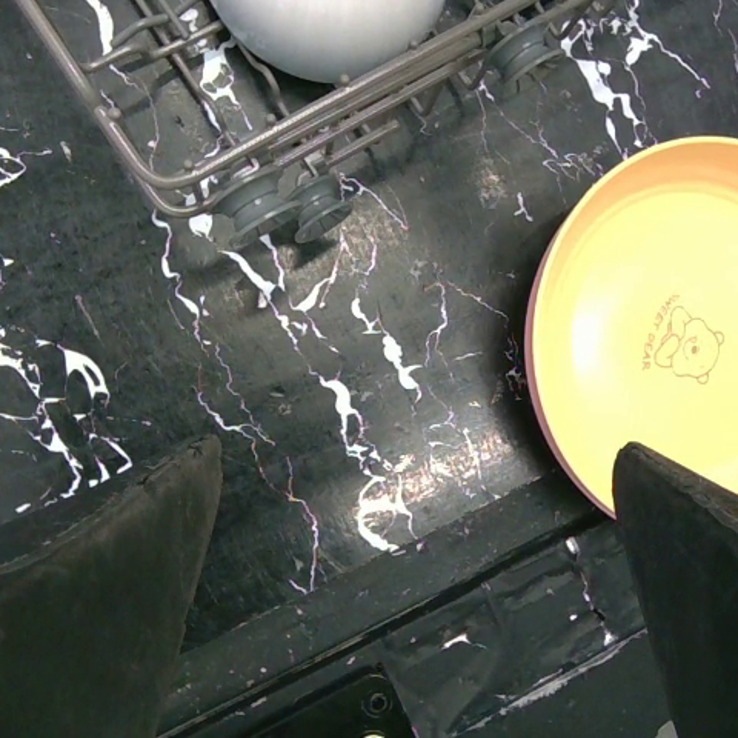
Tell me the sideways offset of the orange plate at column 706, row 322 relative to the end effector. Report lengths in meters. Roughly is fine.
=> right: 0.15 meters
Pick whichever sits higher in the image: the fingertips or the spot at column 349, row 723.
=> the fingertips
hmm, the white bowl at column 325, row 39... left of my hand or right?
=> left
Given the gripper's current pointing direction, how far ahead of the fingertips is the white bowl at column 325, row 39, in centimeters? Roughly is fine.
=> 21 centimeters
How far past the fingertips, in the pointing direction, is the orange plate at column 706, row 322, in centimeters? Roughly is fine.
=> 16 centimeters
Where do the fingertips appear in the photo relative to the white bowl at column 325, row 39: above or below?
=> below
